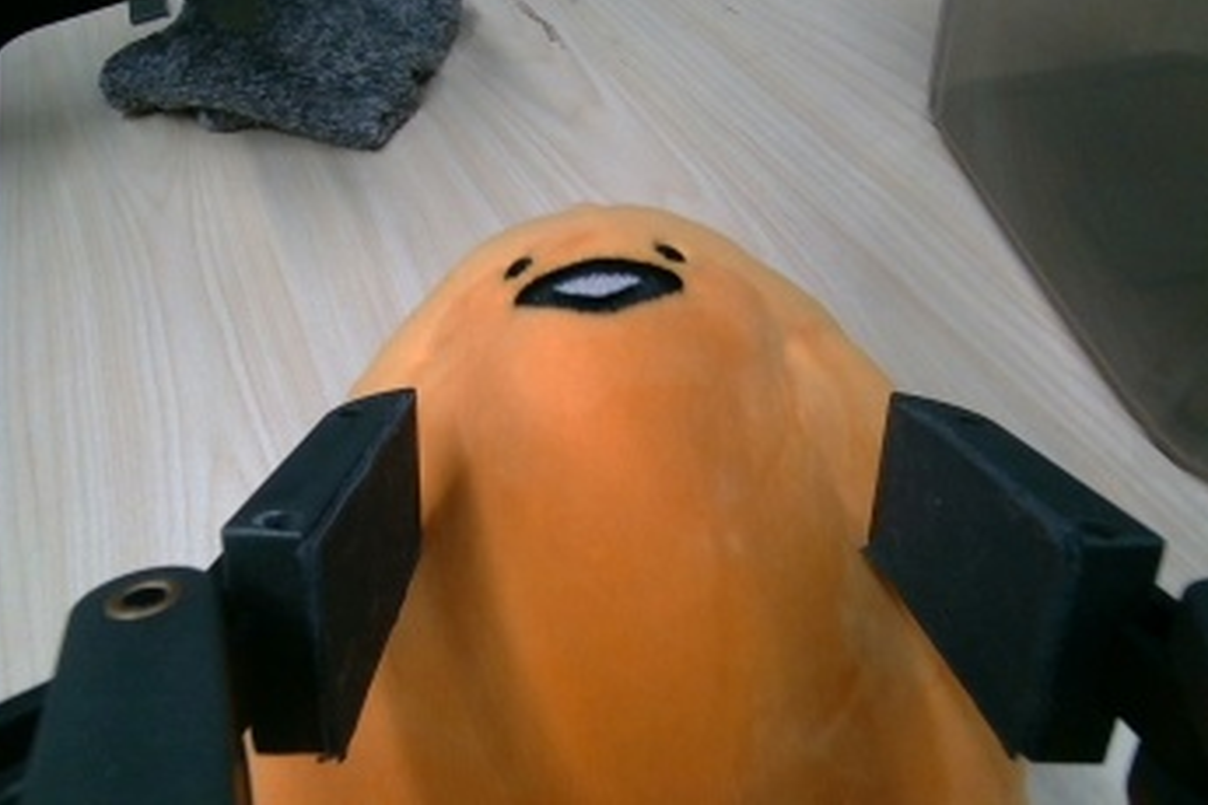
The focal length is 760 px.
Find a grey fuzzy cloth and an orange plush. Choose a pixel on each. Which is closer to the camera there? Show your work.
Grey fuzzy cloth: pixel (320, 78), depth ≈ 32.7 cm
Orange plush: pixel (660, 649), depth ≈ 9.0 cm
Compare the depths: 9.0 < 32.7
Answer: orange plush
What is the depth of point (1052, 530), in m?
0.068
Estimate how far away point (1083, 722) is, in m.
0.068
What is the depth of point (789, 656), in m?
0.093
